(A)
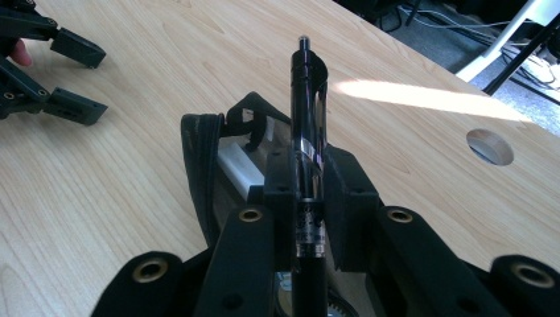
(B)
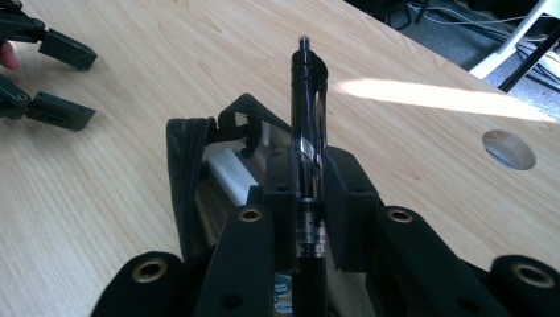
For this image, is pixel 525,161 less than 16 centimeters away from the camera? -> Nope
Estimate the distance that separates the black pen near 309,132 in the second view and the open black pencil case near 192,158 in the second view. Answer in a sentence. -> The real-world distance between the black pen near 309,132 in the second view and the open black pencil case near 192,158 in the second view is approximately 6.8 centimeters.
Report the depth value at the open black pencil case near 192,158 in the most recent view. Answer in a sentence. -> The depth of the open black pencil case near 192,158 in the most recent view is 15.5 centimeters.
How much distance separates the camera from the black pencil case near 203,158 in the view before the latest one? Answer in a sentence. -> The estimated depth of the black pencil case near 203,158 in the view before the latest one from the camera is 16.9 centimeters.
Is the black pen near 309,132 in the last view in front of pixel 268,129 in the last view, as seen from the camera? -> Yep
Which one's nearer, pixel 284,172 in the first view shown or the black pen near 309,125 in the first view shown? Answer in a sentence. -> Weighing pixel 284,172 in the first view shown against the black pen near 309,125 in the first view shown for camera distance, the nearer is pixel 284,172 in the first view shown.
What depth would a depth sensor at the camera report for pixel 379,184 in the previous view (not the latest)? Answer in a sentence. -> Seen from the camera, pixel 379,184 in the previous view (not the latest) lies at a depth of 25.9 centimeters.
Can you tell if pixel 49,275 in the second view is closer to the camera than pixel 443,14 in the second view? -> Yep
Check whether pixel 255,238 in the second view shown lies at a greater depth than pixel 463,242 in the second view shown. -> Nope
